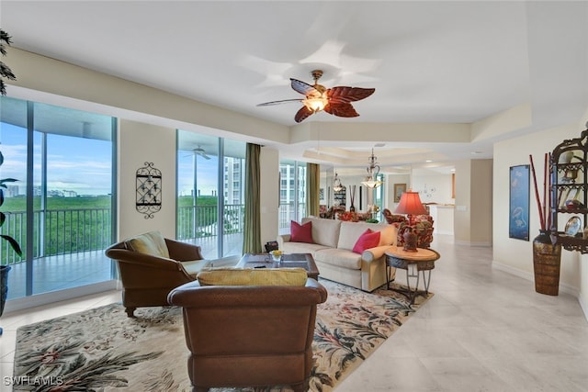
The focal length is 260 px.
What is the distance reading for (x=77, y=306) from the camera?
3332 mm

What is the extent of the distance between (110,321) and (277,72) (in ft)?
11.0

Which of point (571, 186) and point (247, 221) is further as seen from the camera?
point (247, 221)

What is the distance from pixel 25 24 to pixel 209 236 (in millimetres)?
3908

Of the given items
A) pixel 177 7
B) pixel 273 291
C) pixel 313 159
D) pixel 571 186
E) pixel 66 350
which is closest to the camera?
pixel 273 291

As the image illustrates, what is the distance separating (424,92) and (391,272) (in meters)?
2.68

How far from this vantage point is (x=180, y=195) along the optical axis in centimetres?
479

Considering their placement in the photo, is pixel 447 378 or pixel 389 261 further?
pixel 389 261

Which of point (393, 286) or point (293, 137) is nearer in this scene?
point (393, 286)

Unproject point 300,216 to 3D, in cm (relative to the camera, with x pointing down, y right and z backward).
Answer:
(65, 22, -854)

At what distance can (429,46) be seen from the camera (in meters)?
2.47

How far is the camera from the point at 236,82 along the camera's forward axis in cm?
336

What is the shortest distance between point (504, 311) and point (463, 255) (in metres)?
3.35

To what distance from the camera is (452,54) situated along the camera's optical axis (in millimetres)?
2617

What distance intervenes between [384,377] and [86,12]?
368 centimetres

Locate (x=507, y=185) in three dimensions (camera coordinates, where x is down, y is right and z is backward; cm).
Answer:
(-19, 401, -498)

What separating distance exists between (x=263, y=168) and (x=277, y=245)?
5.73ft

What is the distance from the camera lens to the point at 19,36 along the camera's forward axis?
2.42 metres

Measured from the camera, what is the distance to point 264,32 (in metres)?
2.29

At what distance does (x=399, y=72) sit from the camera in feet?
9.95

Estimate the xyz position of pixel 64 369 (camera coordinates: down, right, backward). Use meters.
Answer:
(1.40, -1.85, -2.13)

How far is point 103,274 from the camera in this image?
4.00 meters

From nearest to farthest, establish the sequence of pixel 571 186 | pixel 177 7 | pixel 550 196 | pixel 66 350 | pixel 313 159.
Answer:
pixel 177 7 < pixel 66 350 < pixel 571 186 < pixel 550 196 < pixel 313 159
